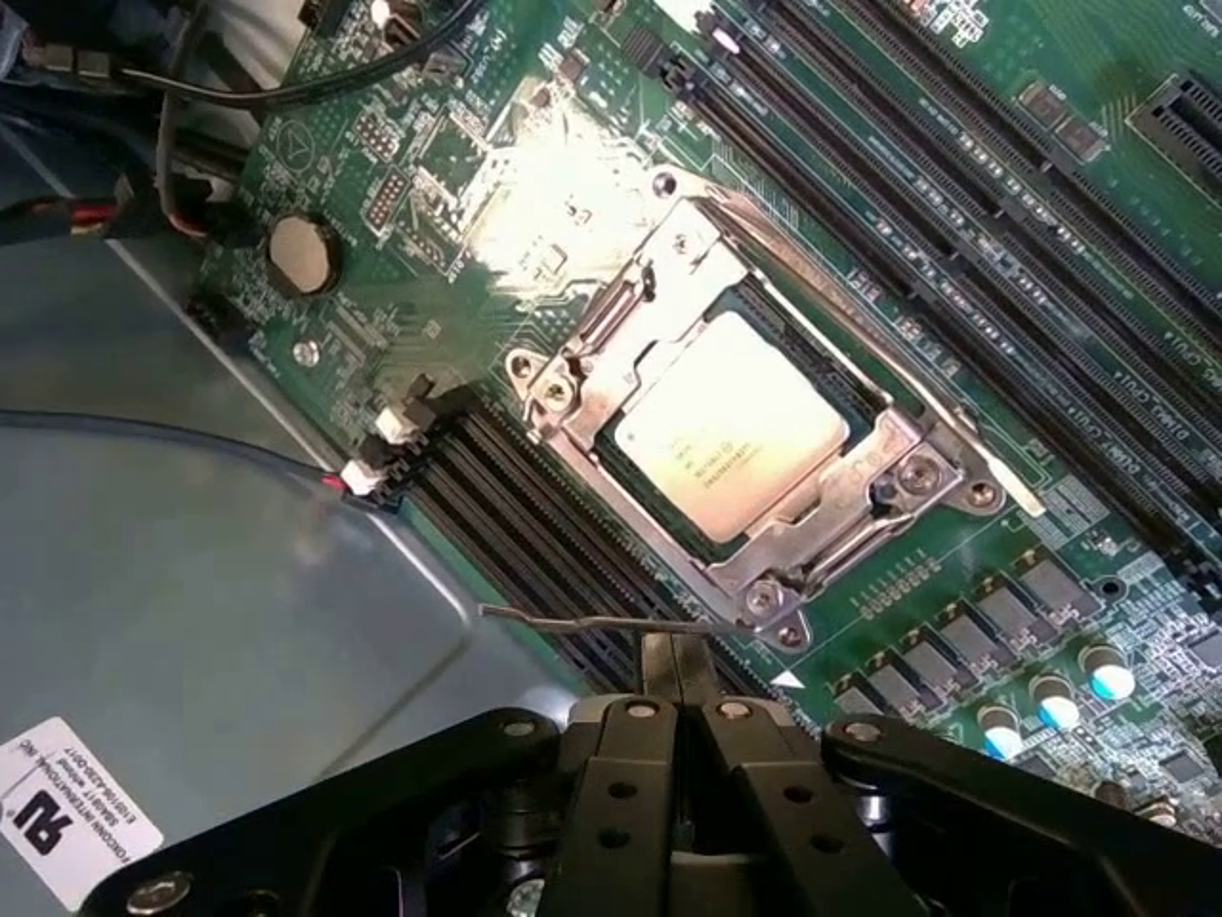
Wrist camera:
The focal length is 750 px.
Does the cpu @ (730, 425) surpass 0.02 m in width? yes
What would you say the width of the coin battery @ (298, 253) is in metres? Approximately 0.023 m.
Is the green motherboard @ (411, 249) or the cpu @ (730, 425) the nearer one? the cpu
